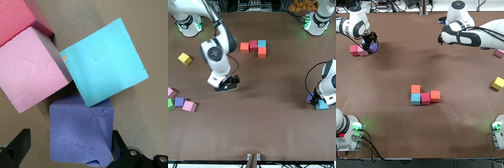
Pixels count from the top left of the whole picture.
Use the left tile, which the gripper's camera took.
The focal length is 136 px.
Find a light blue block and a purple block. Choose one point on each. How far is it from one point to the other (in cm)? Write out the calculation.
Light blue block: at (103, 62), depth ≈ 12.2 cm
Purple block: at (81, 134), depth ≈ 13.4 cm
Difference in the image plane ≈ 7.2 cm
Depth difference = 13.4 - 12.2 = 1.2 cm
Straight-line distance = √(difference in the image plane² + depth difference²) = √(7.2² + 1.2²) = 7.3 cm
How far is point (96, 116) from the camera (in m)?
0.130
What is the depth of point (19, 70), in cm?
12.9
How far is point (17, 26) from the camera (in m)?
0.123
